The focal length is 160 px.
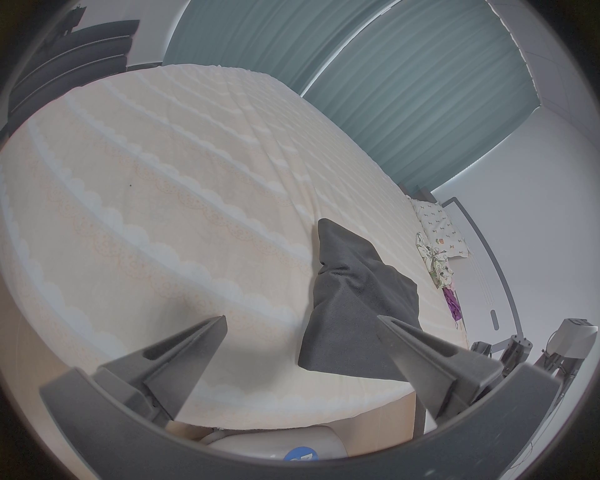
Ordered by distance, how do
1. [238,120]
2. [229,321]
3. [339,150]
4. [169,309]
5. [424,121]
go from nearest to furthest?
[169,309], [229,321], [238,120], [339,150], [424,121]

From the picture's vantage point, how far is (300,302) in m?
0.158

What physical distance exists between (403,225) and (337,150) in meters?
0.442

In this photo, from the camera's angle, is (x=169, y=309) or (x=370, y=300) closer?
(x=169, y=309)

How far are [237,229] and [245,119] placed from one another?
252mm

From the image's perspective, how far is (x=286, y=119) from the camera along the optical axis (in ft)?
1.375

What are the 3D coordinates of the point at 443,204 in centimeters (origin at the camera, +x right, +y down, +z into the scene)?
(157.1, -38.2, 136.3)

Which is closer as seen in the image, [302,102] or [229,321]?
[229,321]

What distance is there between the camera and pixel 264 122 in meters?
0.303

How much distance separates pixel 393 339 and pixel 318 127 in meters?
0.763

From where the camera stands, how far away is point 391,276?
25.7cm

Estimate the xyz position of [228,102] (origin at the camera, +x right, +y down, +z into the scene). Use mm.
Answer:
(-149, -292, 263)

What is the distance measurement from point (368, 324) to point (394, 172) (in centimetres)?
191.9

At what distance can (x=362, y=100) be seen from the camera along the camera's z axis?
42.79 inches

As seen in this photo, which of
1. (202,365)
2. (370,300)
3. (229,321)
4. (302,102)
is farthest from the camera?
(302,102)

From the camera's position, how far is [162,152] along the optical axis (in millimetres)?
132

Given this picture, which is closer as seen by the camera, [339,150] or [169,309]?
[169,309]

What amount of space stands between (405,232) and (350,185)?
39.6 centimetres

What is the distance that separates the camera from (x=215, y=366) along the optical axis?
88mm

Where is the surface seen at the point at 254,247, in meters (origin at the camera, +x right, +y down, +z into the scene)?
(-0.043, 0.007, 0.157)

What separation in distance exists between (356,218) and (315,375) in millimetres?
303

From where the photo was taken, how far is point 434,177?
4.923 feet

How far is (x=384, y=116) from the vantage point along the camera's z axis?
115.0 centimetres
